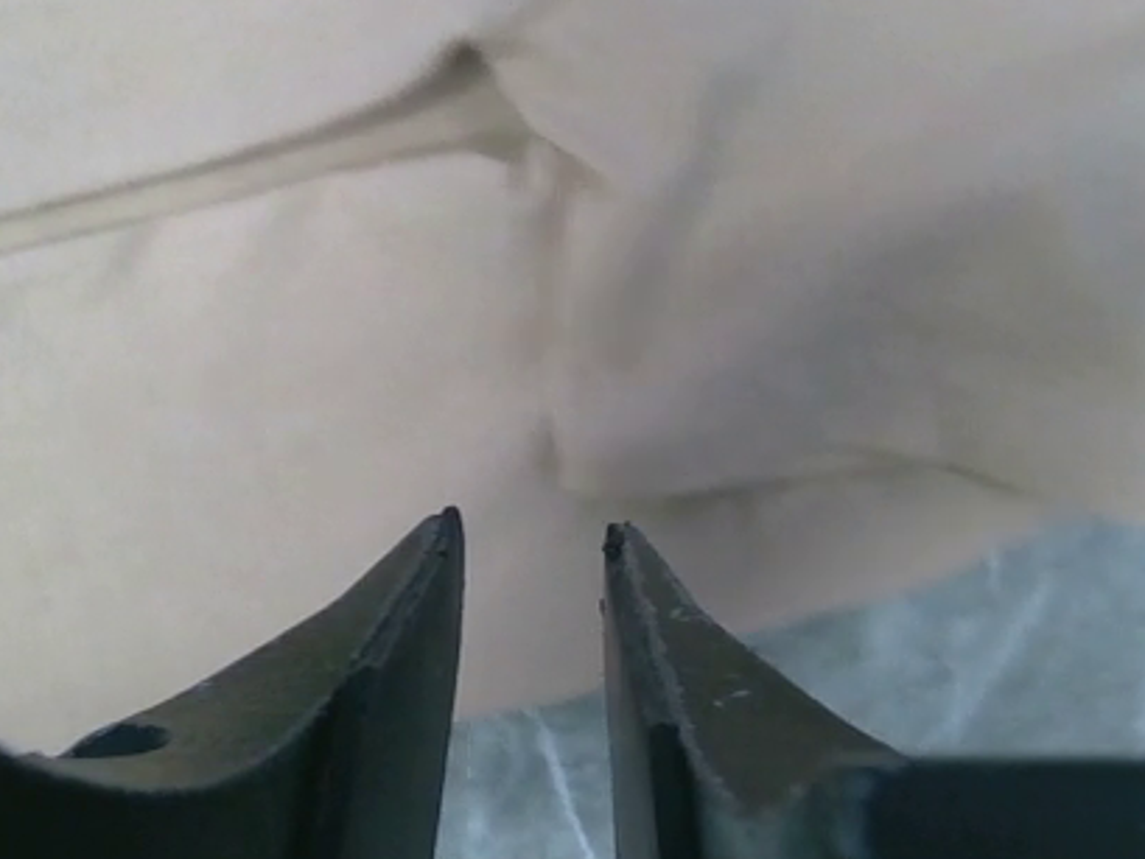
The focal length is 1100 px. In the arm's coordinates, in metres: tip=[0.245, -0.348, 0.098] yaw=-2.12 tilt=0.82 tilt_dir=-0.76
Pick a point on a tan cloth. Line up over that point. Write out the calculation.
Tan cloth: pixel (905, 211)
Spot straight below the gripper: (462, 465)
Gap right in the image ≈ 0.098 m
Gap up in the image ≈ 0.056 m
Image right, in the arm's axes = (cos(yaw), sin(yaw)) = (cos(-2.12), sin(-2.12)) = (-0.522, -0.853)
Image up, in the arm's axes = (-sin(yaw), cos(yaw)) = (0.853, -0.522)
Move = gap right · image right + gap up · image up = 0.098 · (-0.522, -0.853) + 0.056 · (0.853, -0.522) = (-0.003, -0.113) m
New position = tip + move = (0.245, -0.348) + (-0.003, -0.113) = (0.242, -0.461) m
Length of the move = √((-0.003)² + (-0.113)²) = 0.113 m
Already lined up (within 0.02 m)? 0.113 ≥ 0.02, so no
